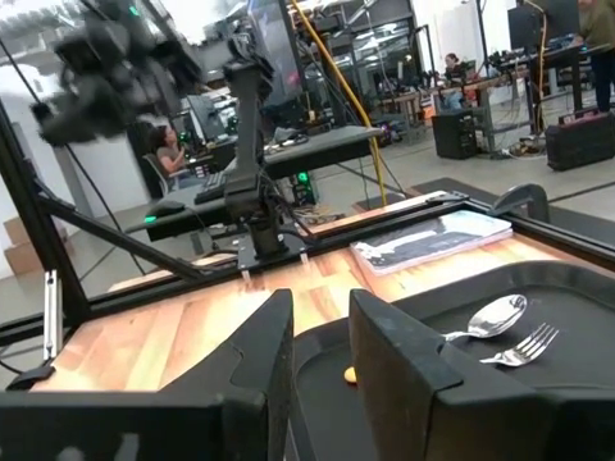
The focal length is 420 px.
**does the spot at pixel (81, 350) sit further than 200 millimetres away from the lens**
yes

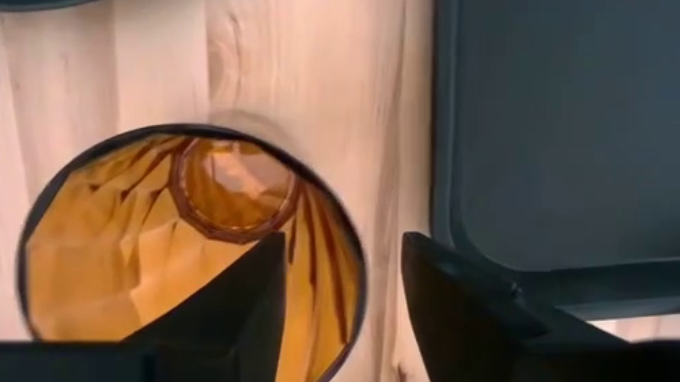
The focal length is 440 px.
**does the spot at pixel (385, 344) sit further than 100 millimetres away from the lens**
yes

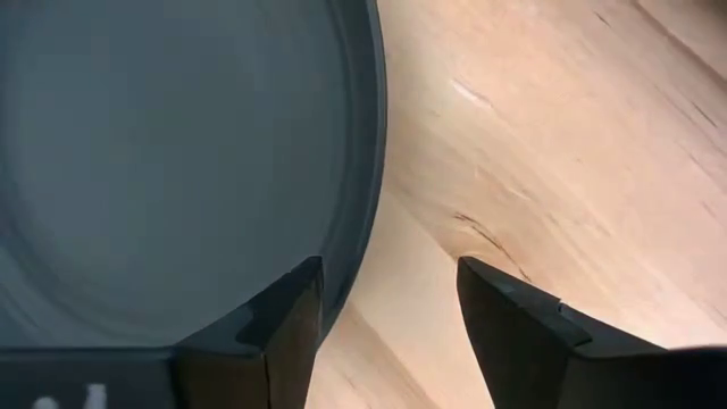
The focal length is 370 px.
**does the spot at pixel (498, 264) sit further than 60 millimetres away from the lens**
yes

